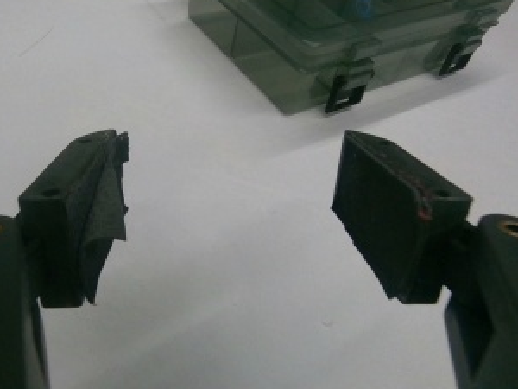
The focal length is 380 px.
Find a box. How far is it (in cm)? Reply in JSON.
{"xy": [353, 33], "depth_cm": 20.2}
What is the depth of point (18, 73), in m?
0.21
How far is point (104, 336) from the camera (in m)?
0.13
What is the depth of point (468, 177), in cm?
21.3
